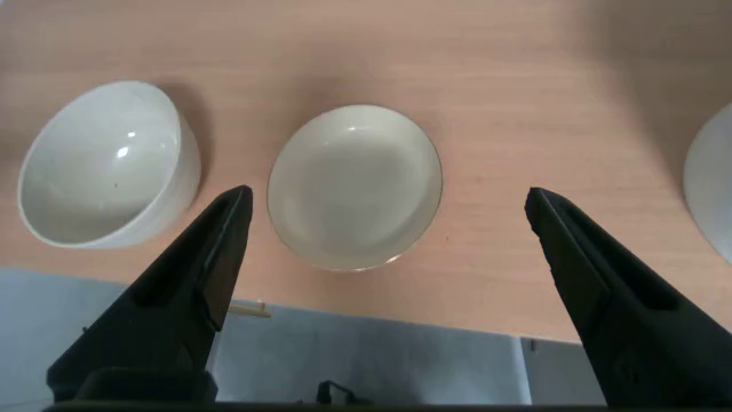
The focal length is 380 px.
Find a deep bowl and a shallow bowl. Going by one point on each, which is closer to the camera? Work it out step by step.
Deep bowl: pixel (109, 160), depth ≈ 36.5 cm
Shallow bowl: pixel (355, 187), depth ≈ 32.9 cm
Compare the depths: 32.9 < 36.5
Answer: shallow bowl
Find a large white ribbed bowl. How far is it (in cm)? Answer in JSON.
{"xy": [711, 183], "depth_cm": 24.9}
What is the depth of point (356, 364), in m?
0.957
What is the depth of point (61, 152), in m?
0.335
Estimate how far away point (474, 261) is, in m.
0.288
